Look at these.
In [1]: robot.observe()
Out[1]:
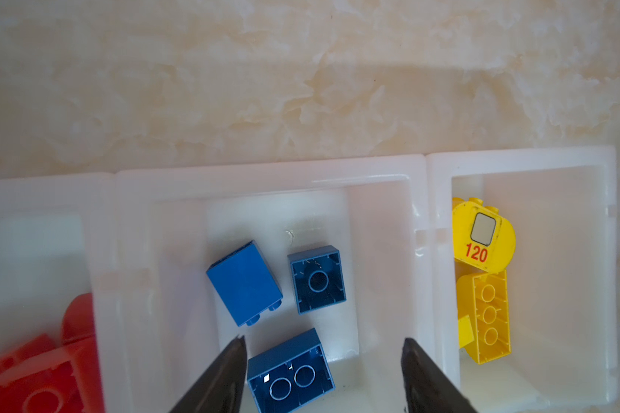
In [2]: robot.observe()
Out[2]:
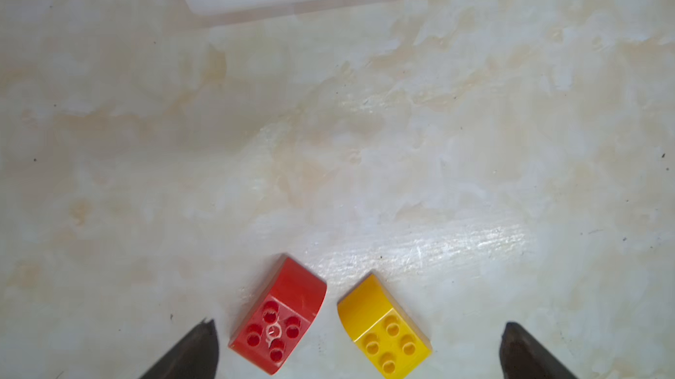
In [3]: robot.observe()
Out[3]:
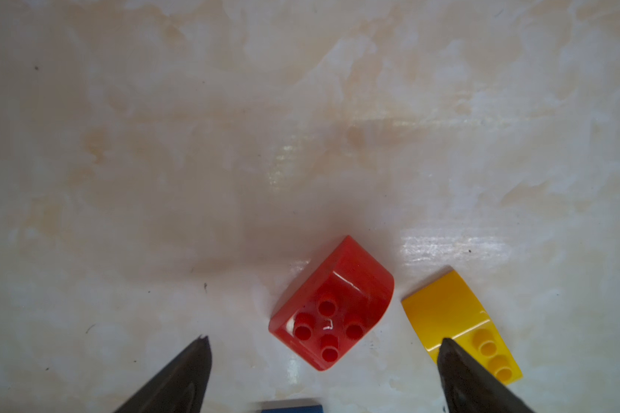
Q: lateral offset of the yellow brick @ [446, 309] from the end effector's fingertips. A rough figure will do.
6 centimetres to the right

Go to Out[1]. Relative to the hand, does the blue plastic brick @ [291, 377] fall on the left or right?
Left

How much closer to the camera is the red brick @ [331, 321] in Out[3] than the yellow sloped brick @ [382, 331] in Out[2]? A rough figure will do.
9 centimetres

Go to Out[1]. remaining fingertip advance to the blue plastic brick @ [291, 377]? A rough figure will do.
4 centimetres

